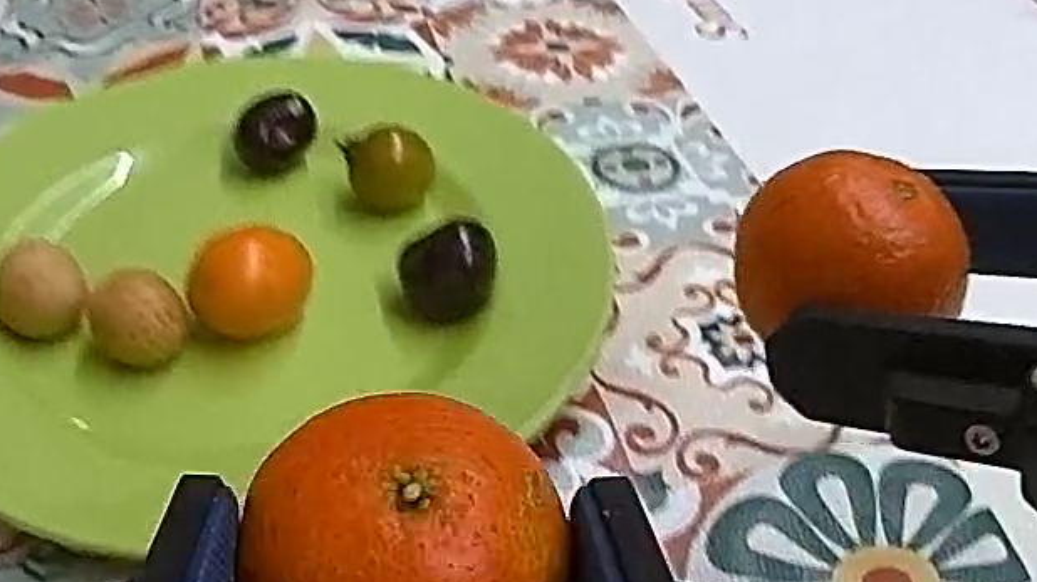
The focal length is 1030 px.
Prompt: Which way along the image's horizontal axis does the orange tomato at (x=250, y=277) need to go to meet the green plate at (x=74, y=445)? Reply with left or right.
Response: Left

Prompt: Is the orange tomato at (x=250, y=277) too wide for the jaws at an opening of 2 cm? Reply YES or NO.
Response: YES

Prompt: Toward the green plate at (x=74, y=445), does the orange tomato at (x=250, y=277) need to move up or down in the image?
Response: Down

